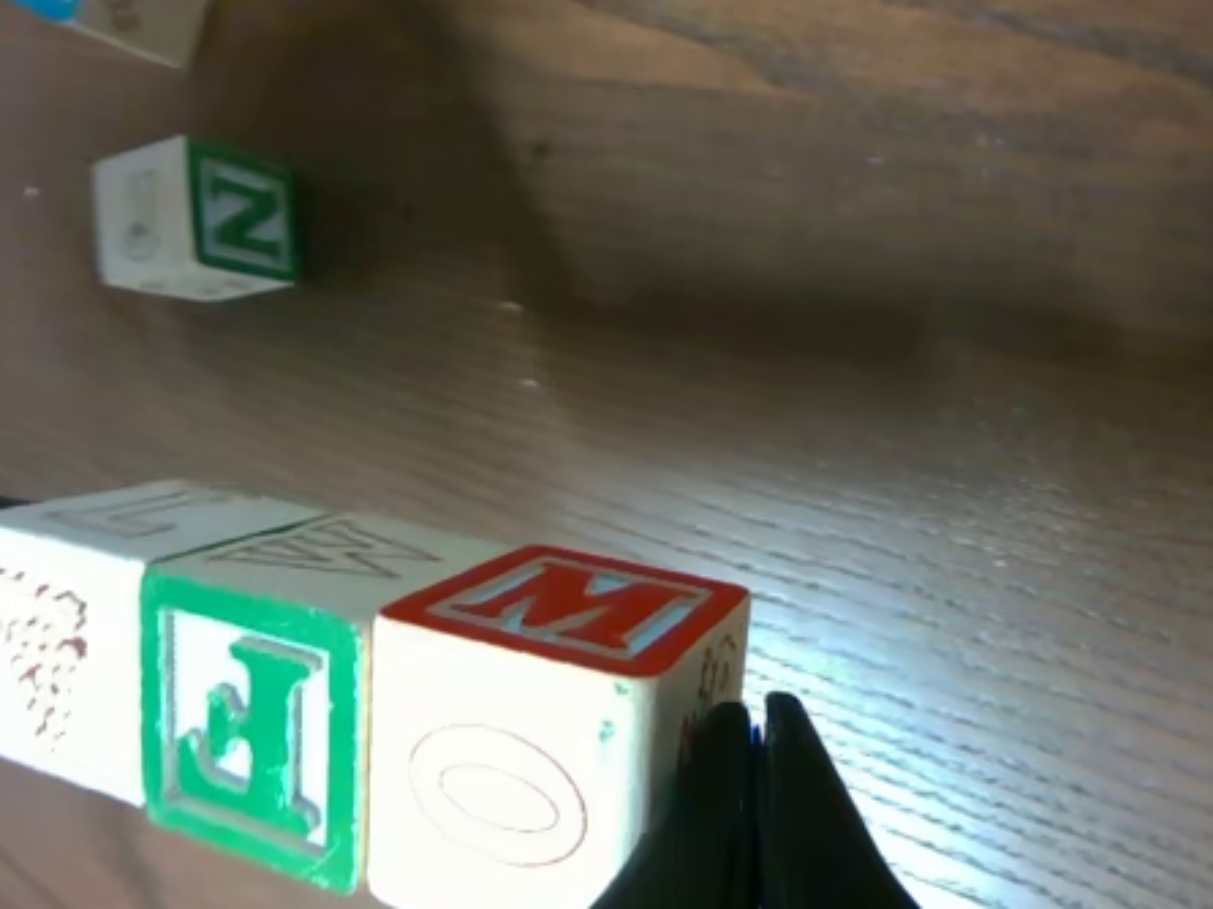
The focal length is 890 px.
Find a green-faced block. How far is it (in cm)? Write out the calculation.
Pixel: (254, 657)
Edge pixels: (248, 855), (256, 591)
Apparent size = √((256 - 248)² + (855 - 591)²) = 264 px
Real size ≈ 2.9 cm
Distance from the camera = focal length × real size / apparent size = 890 × 2.9 / 264 = 9.8 cm
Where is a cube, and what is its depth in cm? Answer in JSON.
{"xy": [191, 202], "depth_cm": 19.3}
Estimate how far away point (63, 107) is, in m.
0.249
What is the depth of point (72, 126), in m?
0.248
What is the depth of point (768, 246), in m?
0.175
